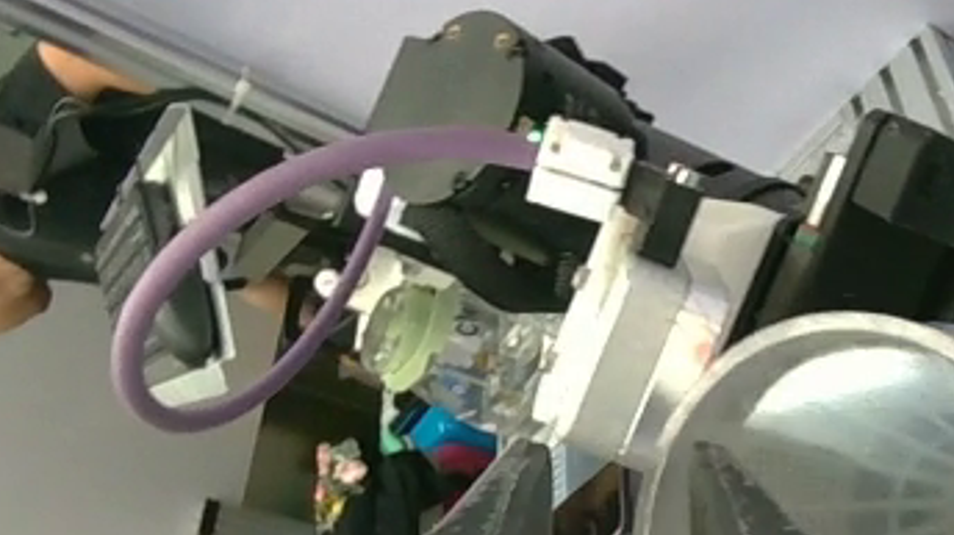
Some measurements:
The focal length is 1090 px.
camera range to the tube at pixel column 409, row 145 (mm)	230
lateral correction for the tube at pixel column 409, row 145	left
